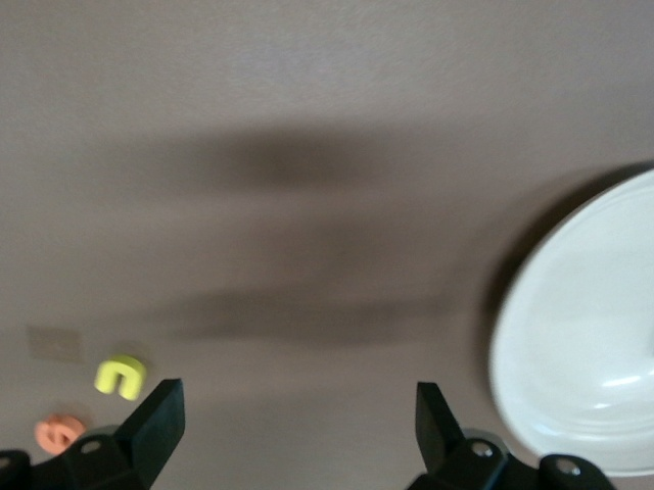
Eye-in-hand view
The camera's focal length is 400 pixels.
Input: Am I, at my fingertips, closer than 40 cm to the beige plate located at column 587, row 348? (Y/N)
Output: Y
